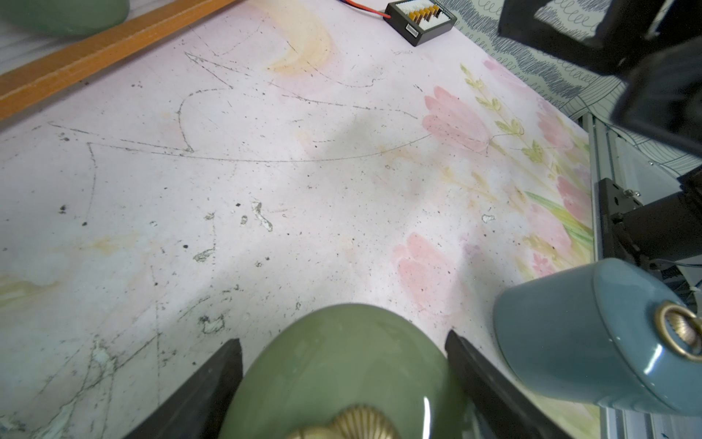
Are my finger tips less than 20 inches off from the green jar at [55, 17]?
yes
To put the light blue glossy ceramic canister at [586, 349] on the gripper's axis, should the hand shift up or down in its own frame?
down
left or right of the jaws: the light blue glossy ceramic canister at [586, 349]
right
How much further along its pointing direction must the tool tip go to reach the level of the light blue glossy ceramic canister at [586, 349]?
around 1.1 inches
